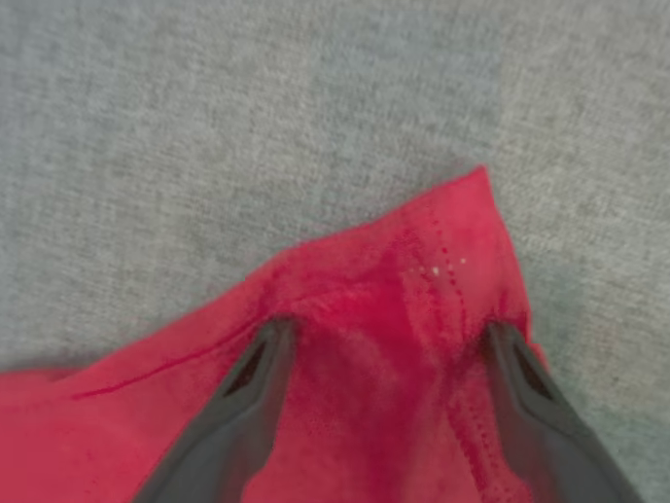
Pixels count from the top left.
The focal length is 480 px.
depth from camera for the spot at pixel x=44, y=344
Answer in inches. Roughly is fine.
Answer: Approximately 4 in.
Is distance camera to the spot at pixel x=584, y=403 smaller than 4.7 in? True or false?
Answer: true
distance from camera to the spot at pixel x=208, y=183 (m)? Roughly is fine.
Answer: It's 0.10 m away.
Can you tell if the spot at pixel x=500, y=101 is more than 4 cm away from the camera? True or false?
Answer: true
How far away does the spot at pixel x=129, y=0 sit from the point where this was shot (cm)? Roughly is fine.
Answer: 9 cm, roughly.
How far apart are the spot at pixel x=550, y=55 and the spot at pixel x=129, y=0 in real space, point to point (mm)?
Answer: It's about 78 mm.
